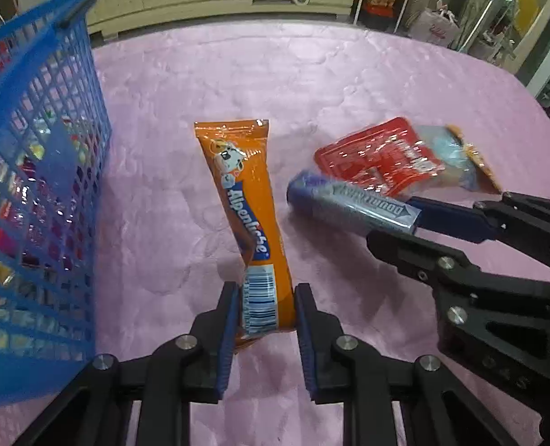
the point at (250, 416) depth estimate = 12.2cm
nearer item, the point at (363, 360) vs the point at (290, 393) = The point at (363, 360)
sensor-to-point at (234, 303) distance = 9.9cm
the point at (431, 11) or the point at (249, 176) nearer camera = The point at (249, 176)
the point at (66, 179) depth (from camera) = 11.8cm
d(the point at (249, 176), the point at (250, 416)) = 12.4cm
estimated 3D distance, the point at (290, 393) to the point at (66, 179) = 16.9cm
